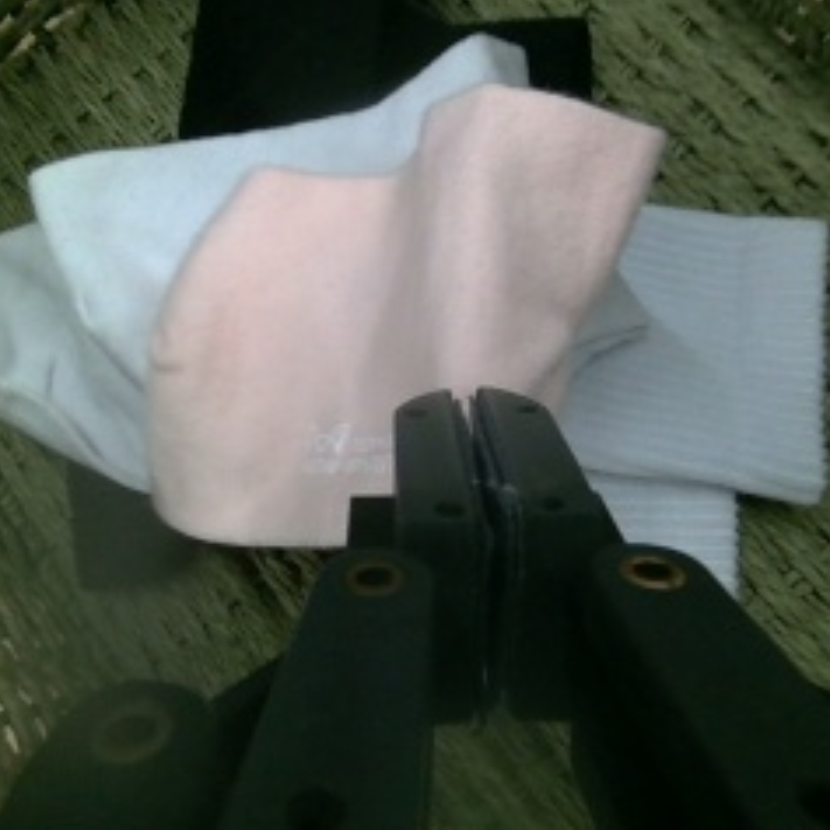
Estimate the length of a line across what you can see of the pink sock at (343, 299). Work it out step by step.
Physical size ≈ 7.9 cm
Edges: (201, 241), (561, 388)
Size in the image = sqrt((561 - 201)^2 + (388 - 241)^2) = 389 px
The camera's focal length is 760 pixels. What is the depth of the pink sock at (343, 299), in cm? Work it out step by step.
Depth = focal length * physical size / size in the image = 760 * 7.9 / 389 = 15.4 cm
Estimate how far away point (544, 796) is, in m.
0.175
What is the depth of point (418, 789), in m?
0.049
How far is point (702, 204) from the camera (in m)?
0.197
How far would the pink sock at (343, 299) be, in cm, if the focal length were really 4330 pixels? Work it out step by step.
Depth = focal length * physical size / size in the image = 4330 * 7.9 / 389 = 87.9 cm
